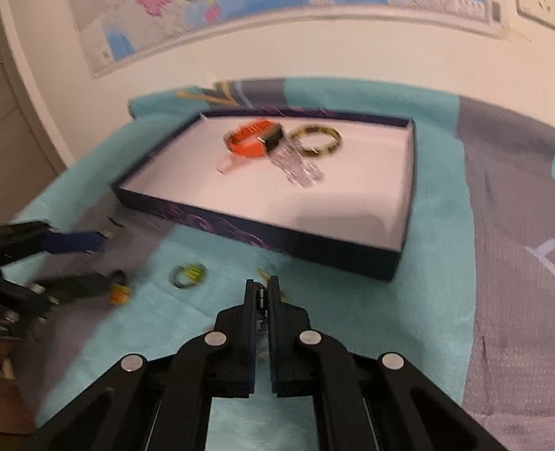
how far the spot at pixel column 266, row 119 from the spot at pixel column 361, row 252
(Unit: centimetres) Reply in plain English.
The spot at pixel column 266, row 119 and the spot at pixel column 361, row 252 sit about 24.2 centimetres from each other.
distance camera the spot at pixel column 361, row 252
(Unit: centimetres) Reply in plain English.
The distance from the camera to the spot at pixel column 361, row 252 is 15.4 centimetres.
From the camera's viewpoint, is the spot at pixel column 72, row 122 closer in than the spot at pixel column 480, row 288? Return a boolean.
false
Please tell me whether the spot at pixel column 222, row 369 or the spot at pixel column 477, row 240 is farther from the camera. Reply in plain English.
Depth comparison of the spot at pixel column 222, row 369 and the spot at pixel column 477, row 240: the farther is the spot at pixel column 477, row 240.
What's the z-distance of the spot at pixel column 284, row 273 from the camera (centimetres)? Reply in plain English.
The spot at pixel column 284, row 273 has a depth from the camera of 18.5 centimetres.
Checking: how far is the spot at pixel column 72, row 122 from the spot at pixel column 480, row 288 (centimetres)? Reply in plain English.
Measured point to point, the spot at pixel column 72, row 122 and the spot at pixel column 480, row 288 are 133.3 centimetres apart.
